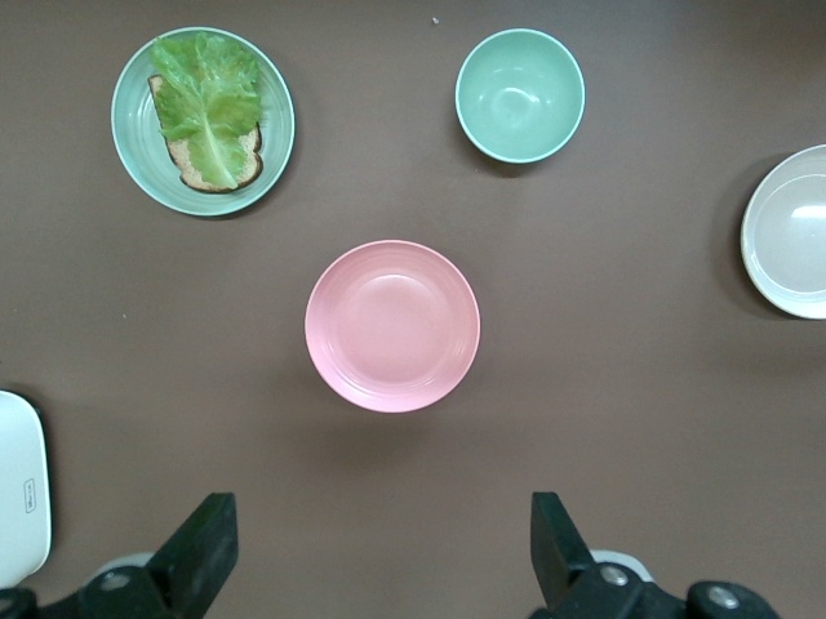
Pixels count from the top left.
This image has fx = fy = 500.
Which vertical way does the arm shift, in its camera's picture, to aim straight at the pink plate located at (394, 326)?
Answer: up
how far do I still have to push forward to be even with the pink plate located at (394, 326)
(in inches)
Answer: 17.0 inches
